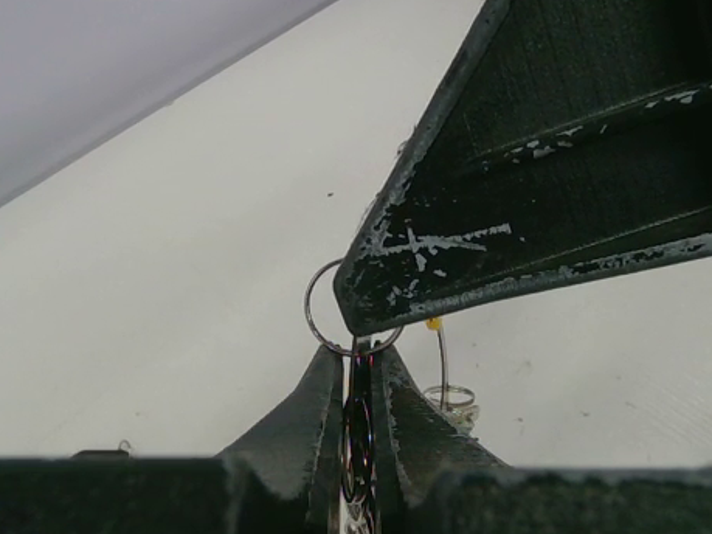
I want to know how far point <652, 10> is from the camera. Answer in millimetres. 98 mm, roughly.
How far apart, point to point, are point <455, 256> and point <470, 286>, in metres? Approximately 0.006 m.
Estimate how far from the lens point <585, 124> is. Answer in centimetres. Roughly 10.2 cm.
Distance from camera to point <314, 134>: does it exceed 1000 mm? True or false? False
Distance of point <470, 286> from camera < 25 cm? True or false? True
